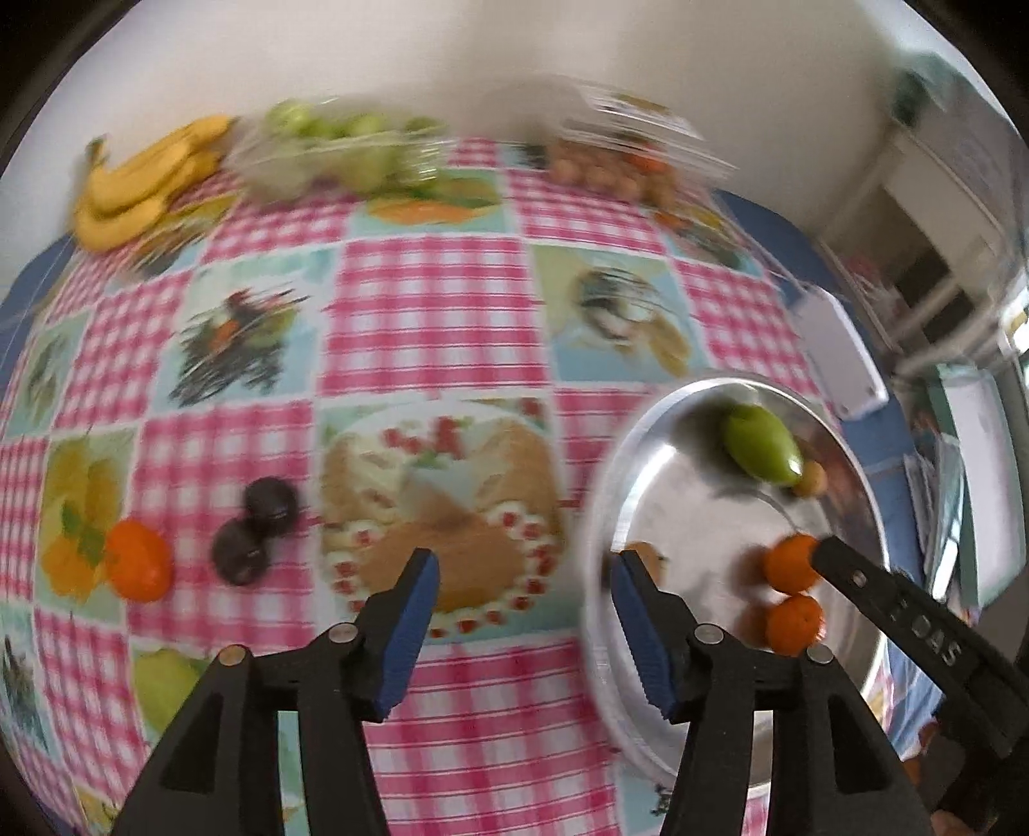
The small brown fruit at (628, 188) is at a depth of 289 millimeters.
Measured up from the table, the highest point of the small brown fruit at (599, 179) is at 18 millimeters.
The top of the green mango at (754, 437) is 33 millimeters above the table.
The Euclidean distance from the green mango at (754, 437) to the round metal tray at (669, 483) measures 55 millimeters.
